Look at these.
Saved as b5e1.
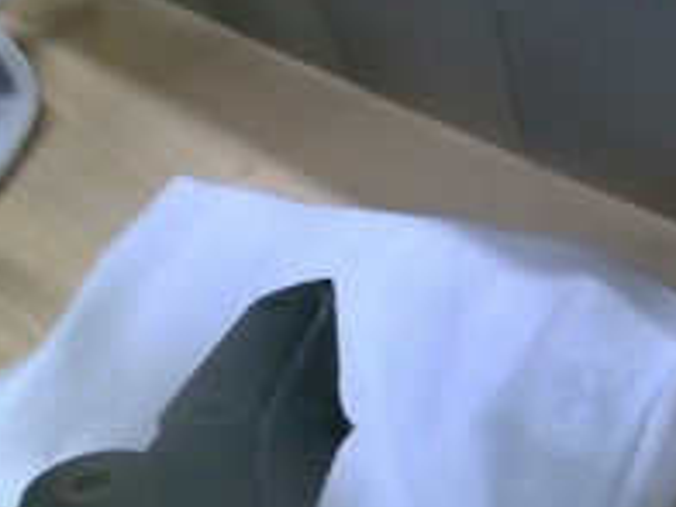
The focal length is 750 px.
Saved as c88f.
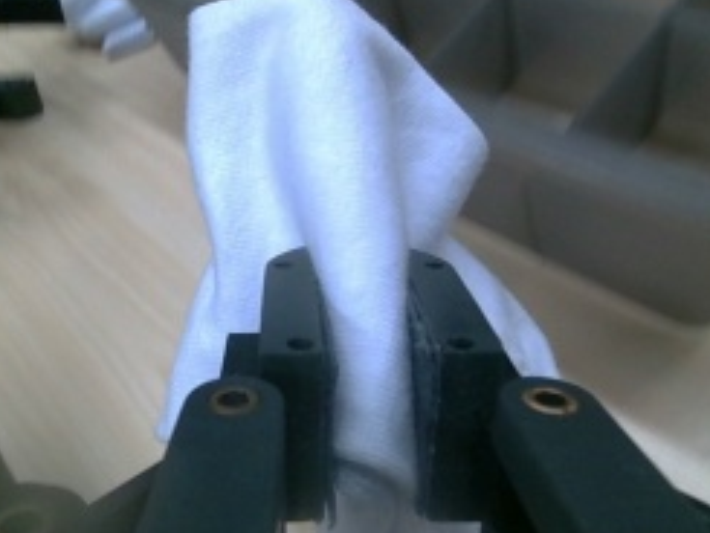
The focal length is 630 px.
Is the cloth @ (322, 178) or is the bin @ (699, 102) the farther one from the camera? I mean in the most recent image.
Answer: The bin lies farther out.
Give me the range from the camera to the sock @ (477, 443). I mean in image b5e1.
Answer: The camera is 11.2cm from the sock @ (477, 443).
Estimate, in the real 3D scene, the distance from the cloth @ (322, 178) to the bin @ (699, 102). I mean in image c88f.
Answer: Roughly 17.4cm in a straight line.
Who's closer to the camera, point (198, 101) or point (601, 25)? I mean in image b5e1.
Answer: Point (601, 25) is closer to the camera.
